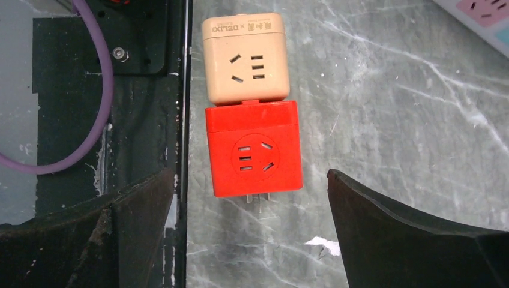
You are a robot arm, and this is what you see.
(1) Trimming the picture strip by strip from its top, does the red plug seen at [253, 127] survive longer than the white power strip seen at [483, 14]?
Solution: yes
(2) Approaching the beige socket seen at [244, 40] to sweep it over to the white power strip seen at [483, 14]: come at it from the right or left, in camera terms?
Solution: left
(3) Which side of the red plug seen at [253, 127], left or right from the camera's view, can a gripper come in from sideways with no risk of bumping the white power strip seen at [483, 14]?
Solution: left
